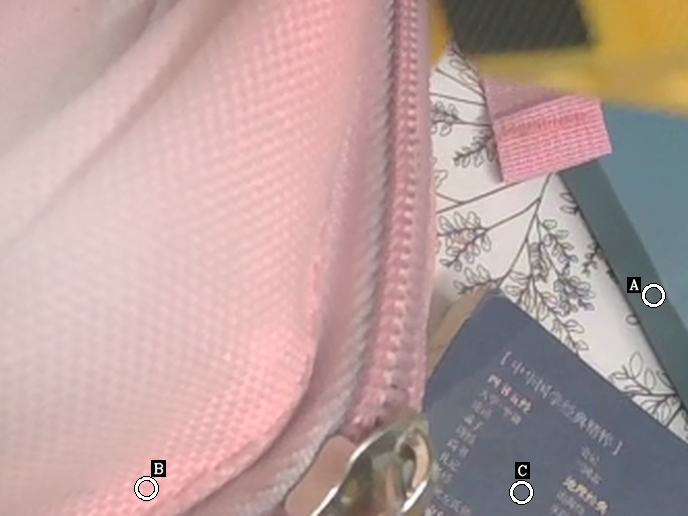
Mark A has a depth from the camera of 7in.
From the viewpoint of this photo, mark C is 6in away.
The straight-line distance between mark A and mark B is 6in.
